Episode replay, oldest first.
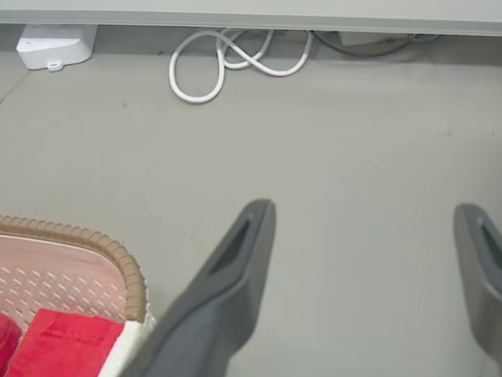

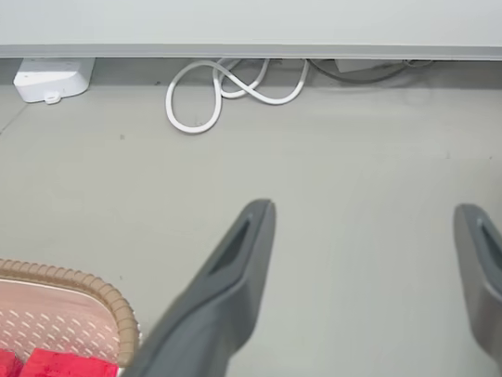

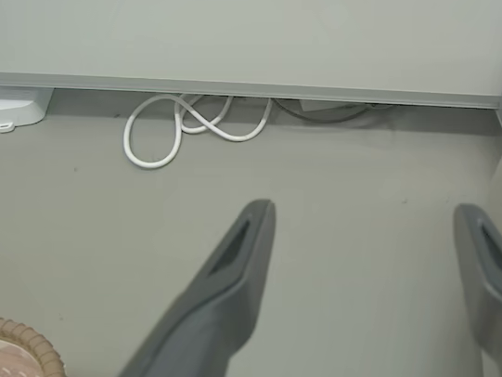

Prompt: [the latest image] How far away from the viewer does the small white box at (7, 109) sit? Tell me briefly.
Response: Estimated at 729 mm.

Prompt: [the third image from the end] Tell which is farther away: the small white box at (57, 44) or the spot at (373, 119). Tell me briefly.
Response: the small white box at (57, 44)

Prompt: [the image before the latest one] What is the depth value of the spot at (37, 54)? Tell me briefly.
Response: Close to 714 mm.

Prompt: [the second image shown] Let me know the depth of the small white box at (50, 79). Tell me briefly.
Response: About 736 mm from the camera.

